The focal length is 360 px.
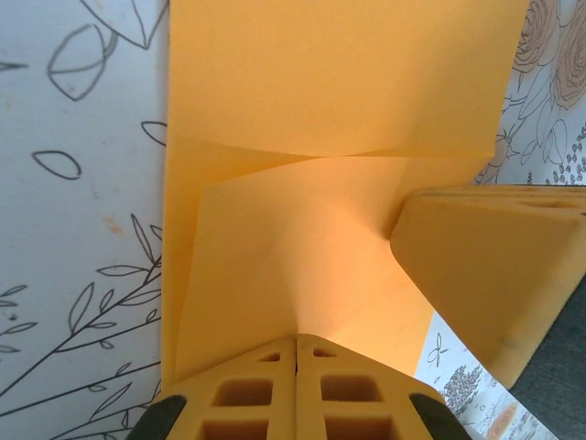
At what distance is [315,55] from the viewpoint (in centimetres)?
6.8

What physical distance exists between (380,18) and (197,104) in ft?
0.141

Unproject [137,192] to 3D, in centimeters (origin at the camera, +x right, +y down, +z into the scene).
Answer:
(-2.5, -0.4, 5.9)

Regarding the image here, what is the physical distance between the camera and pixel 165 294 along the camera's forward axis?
2.67 inches

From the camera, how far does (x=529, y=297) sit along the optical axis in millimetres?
63

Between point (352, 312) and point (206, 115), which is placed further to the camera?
point (352, 312)

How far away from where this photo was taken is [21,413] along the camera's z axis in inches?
2.38

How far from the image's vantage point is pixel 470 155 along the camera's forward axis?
108 millimetres

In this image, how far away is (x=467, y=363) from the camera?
6.65 inches

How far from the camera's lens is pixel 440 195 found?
0.087m

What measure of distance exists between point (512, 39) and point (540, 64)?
23 millimetres

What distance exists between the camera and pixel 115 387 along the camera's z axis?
0.069 meters

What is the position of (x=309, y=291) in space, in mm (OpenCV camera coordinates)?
(5, 17, 88)

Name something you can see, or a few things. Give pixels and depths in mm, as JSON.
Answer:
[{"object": "paper", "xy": [339, 82], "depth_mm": 73}]

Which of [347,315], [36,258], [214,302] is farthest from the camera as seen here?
[347,315]

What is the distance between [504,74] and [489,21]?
0.73 inches

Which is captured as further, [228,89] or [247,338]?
[247,338]

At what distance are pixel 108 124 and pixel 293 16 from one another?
3.6cm
